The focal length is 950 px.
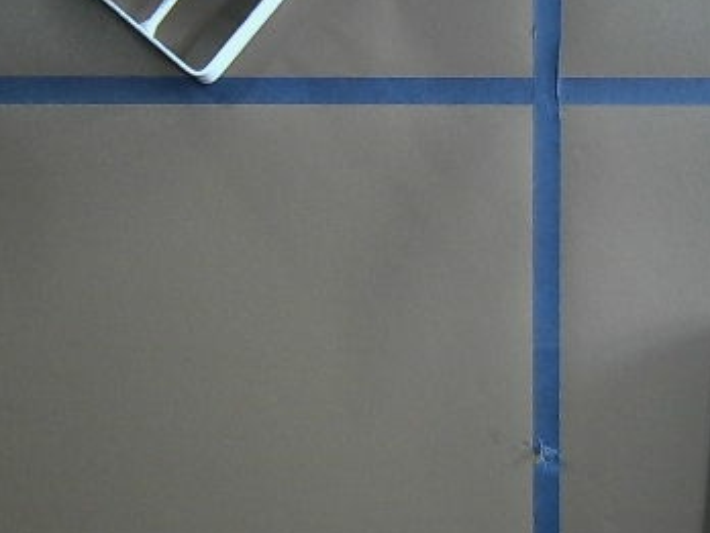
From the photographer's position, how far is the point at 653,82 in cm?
34.1

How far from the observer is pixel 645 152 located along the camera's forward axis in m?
0.340

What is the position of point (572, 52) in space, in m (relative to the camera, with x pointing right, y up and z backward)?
(0.079, 0.077, -0.342)

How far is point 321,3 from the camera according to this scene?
0.348 meters

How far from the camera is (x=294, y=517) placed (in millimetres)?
345

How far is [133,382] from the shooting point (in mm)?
349

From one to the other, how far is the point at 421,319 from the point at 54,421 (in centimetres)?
13.7

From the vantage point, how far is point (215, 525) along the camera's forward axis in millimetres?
347

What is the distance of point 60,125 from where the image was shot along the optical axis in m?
0.352

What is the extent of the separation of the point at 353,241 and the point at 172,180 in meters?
0.068

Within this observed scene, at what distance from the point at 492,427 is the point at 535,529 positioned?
4.1 cm

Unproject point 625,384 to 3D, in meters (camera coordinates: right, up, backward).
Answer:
(0.099, -0.043, -0.339)

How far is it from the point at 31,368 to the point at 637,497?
225mm

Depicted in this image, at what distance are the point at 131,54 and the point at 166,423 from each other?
0.133m

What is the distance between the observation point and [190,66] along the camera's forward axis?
0.349m

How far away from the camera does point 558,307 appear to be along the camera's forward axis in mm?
341

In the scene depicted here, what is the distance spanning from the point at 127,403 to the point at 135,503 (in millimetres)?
37

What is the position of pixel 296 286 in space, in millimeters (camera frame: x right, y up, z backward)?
(-21, -8, -347)
